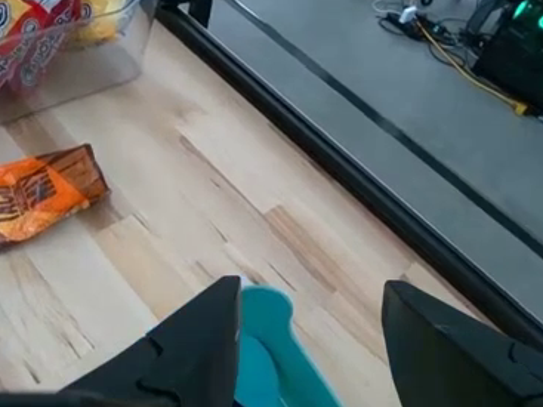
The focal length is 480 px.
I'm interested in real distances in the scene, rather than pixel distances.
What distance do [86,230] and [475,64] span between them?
2934 mm

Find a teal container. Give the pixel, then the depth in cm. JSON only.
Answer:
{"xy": [292, 379], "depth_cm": 31.0}

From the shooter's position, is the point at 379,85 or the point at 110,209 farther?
the point at 379,85

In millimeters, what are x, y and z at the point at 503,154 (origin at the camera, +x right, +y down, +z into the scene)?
(1142, -239, 2369)

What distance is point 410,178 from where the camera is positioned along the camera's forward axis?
2.044m

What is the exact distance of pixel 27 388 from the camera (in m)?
0.282

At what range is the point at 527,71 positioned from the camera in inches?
104.75

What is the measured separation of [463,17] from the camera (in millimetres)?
3253

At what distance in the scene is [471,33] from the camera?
300.2cm

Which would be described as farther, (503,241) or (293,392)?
(503,241)

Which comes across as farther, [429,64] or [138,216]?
[429,64]

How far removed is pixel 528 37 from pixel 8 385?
2.960m

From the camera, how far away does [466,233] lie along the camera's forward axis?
6.269ft

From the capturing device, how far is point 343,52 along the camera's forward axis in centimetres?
260.3

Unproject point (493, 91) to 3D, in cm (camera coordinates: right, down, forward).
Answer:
(127.9, -64.7, 278.4)

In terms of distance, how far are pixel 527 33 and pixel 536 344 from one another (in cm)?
268.5

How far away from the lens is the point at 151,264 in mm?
360

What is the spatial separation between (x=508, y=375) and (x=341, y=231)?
1.230ft
